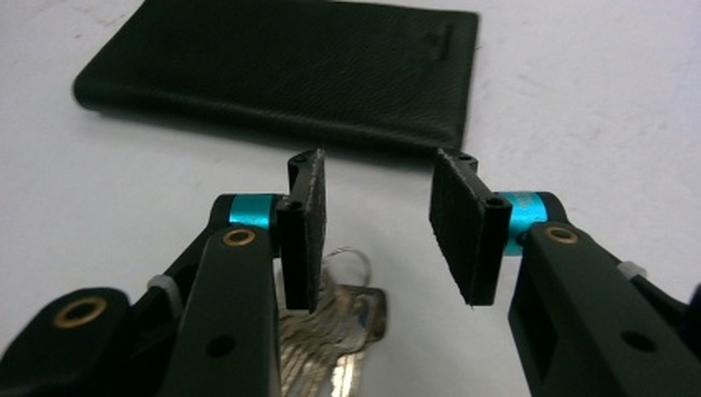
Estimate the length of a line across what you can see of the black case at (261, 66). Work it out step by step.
Actual size ≈ 18.7 cm
Opposite edges: (97, 54), (468, 83)
Apparent size = √((468 − 97)² + (83 − 54)²) = 372 px
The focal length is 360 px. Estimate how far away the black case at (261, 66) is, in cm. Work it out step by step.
Distance from the camera = focal length × actual size ÷ apparent size = 360 × 18.7 ÷ 372 = 18.1 cm
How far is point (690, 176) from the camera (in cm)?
14.8
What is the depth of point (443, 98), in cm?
15.4
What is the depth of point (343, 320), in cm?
12.9
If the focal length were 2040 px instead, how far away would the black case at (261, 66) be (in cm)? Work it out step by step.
Distance from the camera = focal length × actual size ÷ apparent size = 2040 × 18.7 ÷ 372 = 102.5 cm
